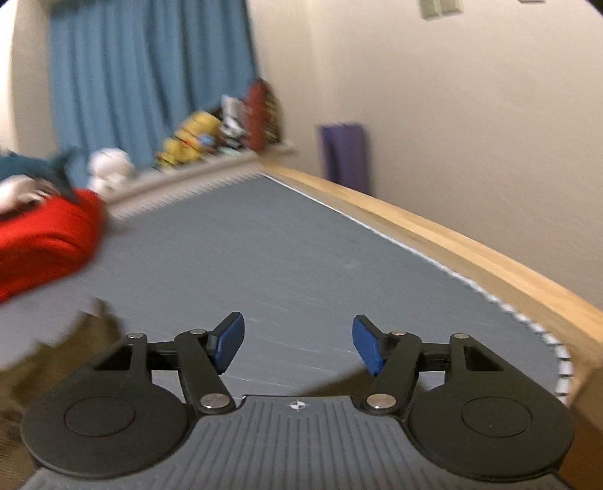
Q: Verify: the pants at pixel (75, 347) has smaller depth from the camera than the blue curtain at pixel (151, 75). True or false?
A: True.
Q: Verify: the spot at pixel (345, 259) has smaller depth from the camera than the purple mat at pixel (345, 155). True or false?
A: True.
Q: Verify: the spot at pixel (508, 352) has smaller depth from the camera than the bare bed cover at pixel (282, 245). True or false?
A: True.
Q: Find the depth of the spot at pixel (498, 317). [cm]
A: About 33.1 centimetres.
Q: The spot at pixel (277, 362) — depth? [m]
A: About 0.353 metres.
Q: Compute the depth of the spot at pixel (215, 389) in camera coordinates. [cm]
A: About 6.2 centimetres.
